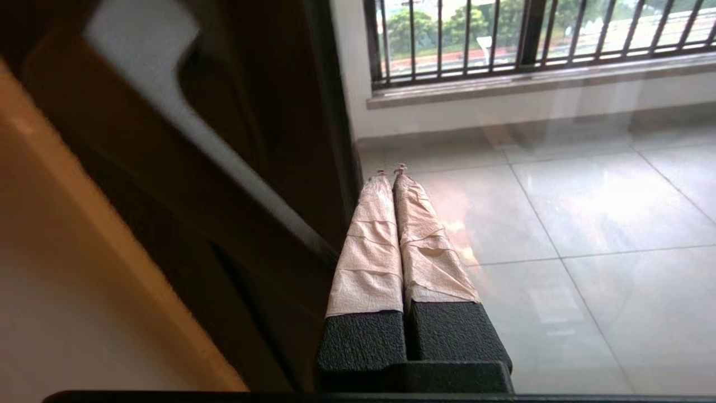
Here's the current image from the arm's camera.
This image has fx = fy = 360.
- Measure the surface at (621, 364) to the surface at (681, 367), straight line.
- Roughly 0.152 m.
- From the surface at (554, 300), how far is the surface at (667, 185)?
- Roughly 0.818 m.
- Tell me: the surface at (513, 76) or the surface at (667, 185), which is nearer the camera?
- The surface at (667, 185).
- need distance the surface at (543, 342) to the surface at (692, 156)
- Roughly 1.224 m.
- distance camera the surface at (681, 367)
- Roughly 1.002 m.
- Need the farther of the surface at (554, 300) and the surface at (692, 156) from the camera.
- The surface at (692, 156).
- Find the distance between the surface at (621, 364) and the camera.
- Roughly 1.024 m.
